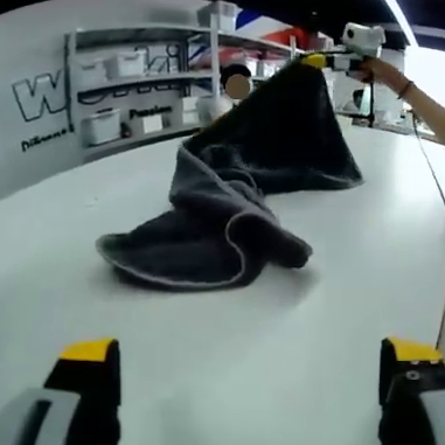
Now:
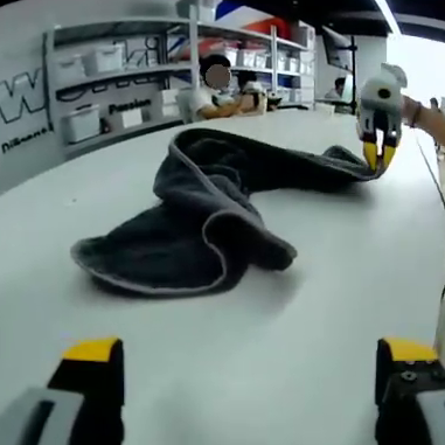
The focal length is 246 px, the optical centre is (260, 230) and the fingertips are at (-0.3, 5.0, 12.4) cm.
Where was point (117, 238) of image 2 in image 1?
[140, 235]
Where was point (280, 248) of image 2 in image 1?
[298, 247]
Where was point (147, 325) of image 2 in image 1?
[164, 317]
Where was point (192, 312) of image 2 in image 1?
[209, 306]
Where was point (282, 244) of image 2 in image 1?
[300, 243]
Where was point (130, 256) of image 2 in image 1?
[152, 251]
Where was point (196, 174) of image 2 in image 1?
[214, 178]
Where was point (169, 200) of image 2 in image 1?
[191, 202]
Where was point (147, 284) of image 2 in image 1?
[168, 278]
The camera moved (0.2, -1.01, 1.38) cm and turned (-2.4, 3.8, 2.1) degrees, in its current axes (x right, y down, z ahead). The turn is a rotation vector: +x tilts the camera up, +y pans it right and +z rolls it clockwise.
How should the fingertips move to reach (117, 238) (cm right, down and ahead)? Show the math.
In image 1: (140, 235)
Lens distortion: too large to triangulate
Depth by eye ~ 25.5 cm
Right of the camera ~ -16.9 cm
Down from the camera ~ 1.0 cm
From the fingertips = (right, down, depth) - fingertips = (-16.9, 1.0, 25.5) - (-0.3, 5.0, 12.4) = (-16.6, -4.0, 13.1) cm
Between the fingers? no
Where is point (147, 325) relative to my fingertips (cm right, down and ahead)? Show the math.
In image 1: (164, 317)
Lens distortion: too large to triangulate
Depth by eye ~ 18.2 cm
Right of the camera ~ -9.6 cm
Down from the camera ~ 8.1 cm
From the fingertips = (right, down, depth) - fingertips = (-9.6, 8.1, 18.2) - (-0.3, 5.0, 12.4) = (-9.3, 3.1, 5.8) cm
Between the fingers? no
